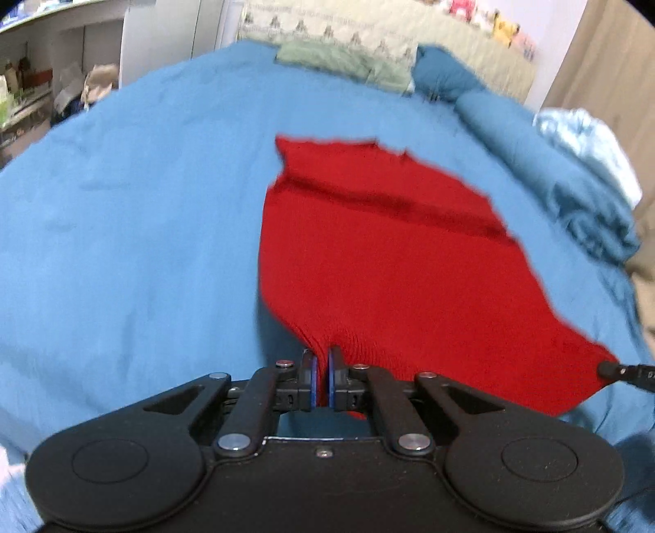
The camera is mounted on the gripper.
What's the range from the camera to the bed near (122, 229)?
=> About 269 mm.
What's the range from the camera to pixel (129, 248)?
=> About 257 mm.
What's the range from the camera to the green pillow near (344, 61)?
=> About 1102 mm.
What's the range from the camera to pixel (210, 166)?
=> About 386 mm.
What's the range from the camera to pixel (225, 344)?
=> About 227 mm.
What's the range from the camera to pixel (144, 365)?
=> About 200 mm.
